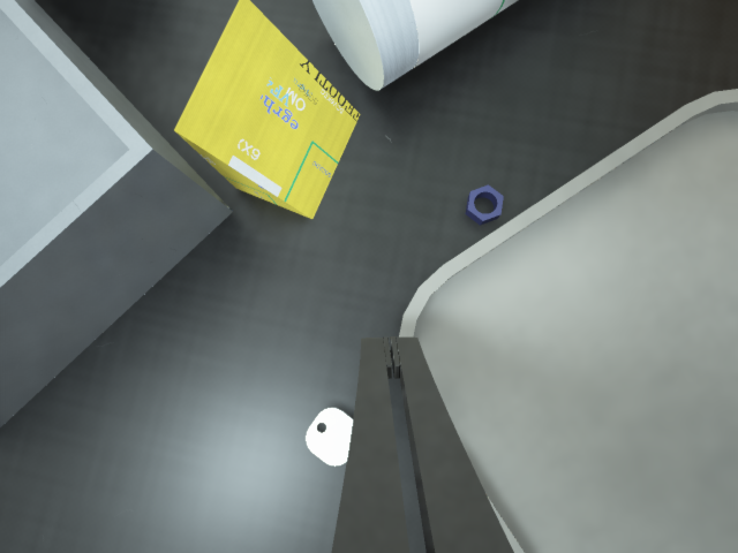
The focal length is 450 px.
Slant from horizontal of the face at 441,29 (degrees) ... 82 degrees
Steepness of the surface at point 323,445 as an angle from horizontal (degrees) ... 0 degrees
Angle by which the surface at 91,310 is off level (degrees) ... 90 degrees
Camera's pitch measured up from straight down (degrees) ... 9 degrees
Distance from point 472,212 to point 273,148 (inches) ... 3.1 inches
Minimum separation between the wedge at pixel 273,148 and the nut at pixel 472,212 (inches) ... 2.2 inches
